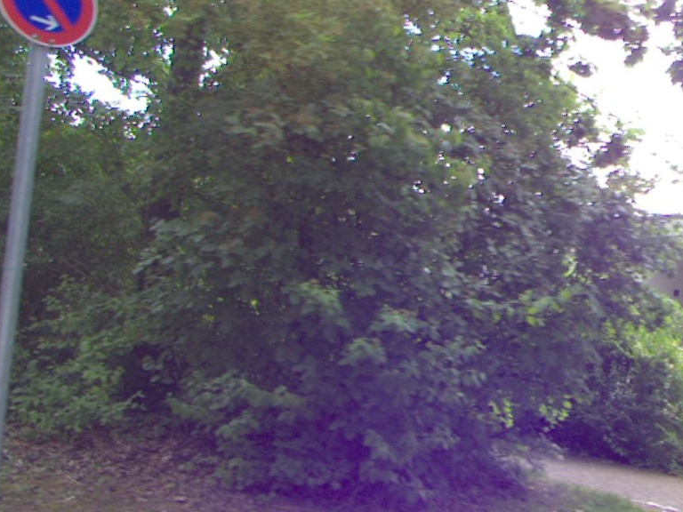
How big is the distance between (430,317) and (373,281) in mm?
479

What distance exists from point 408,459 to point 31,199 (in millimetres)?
5300

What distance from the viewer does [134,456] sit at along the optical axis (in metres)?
7.09

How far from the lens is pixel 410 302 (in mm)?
5675

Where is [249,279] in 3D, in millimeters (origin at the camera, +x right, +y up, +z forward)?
(-661, -179, 7004)

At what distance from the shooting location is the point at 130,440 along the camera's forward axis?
752 centimetres

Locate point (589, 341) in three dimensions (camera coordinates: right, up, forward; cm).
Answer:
(184, -61, 638)

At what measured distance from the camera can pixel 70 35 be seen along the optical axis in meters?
4.62

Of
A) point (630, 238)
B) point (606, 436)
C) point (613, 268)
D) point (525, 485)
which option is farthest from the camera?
point (606, 436)

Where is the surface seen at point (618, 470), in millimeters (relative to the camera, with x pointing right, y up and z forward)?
(3182, -2393, 9706)

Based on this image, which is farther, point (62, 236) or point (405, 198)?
point (62, 236)

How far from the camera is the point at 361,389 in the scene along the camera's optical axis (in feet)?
19.4

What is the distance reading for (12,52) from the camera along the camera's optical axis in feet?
33.2

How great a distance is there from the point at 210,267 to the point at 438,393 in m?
1.66

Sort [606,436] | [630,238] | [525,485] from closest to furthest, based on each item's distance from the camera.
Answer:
[630,238]
[525,485]
[606,436]

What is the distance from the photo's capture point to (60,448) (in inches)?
295

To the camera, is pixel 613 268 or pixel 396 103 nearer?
pixel 396 103

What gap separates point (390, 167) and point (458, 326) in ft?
4.36

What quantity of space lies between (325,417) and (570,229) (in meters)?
2.32

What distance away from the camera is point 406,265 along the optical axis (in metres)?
6.64

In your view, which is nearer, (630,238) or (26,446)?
(630,238)

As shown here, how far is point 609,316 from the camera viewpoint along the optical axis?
6.71 metres

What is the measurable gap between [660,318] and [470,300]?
2.98 m
